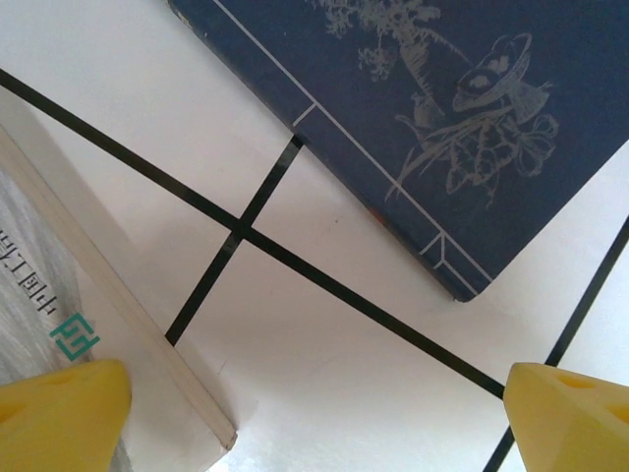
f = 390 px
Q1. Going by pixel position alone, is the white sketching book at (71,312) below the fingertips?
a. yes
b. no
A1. b.

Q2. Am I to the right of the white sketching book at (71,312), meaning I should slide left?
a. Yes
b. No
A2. a.

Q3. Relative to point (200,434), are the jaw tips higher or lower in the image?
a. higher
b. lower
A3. a.

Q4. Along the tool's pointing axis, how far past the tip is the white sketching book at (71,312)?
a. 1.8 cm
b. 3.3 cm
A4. a.

